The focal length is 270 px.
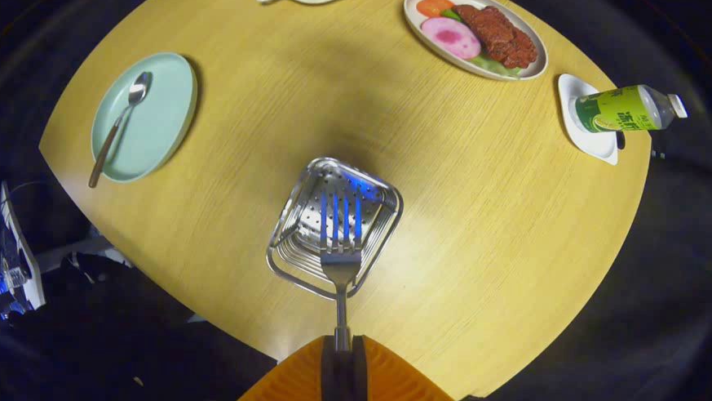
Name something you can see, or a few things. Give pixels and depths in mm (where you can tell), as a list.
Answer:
- round wooden table (487, 207): 266 mm
- fork (340, 261): 147 mm
- wire cutlery holder (307, 245)
- spoon (117, 126)
- pale green plate (165, 106): 271 mm

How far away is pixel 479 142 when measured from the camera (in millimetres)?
266

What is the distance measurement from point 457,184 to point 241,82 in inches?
11.16

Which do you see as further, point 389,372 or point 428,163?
point 428,163

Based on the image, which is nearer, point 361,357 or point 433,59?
point 361,357

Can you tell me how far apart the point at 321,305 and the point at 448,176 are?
0.207 meters

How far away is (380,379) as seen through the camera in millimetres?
83

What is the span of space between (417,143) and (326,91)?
11.8 cm

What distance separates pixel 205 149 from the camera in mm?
274

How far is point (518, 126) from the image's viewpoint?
10.40 inches

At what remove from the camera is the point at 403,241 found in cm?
26.7

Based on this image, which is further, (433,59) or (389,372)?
(433,59)

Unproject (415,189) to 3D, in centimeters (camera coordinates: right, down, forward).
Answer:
(6.0, -1.4, 26.8)

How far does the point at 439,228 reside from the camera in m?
0.267

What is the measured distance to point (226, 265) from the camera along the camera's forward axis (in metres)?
0.268

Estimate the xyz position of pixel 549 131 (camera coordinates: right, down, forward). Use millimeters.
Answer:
(241, -109, 262)

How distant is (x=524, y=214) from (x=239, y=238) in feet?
1.059

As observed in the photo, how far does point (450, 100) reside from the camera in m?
0.268
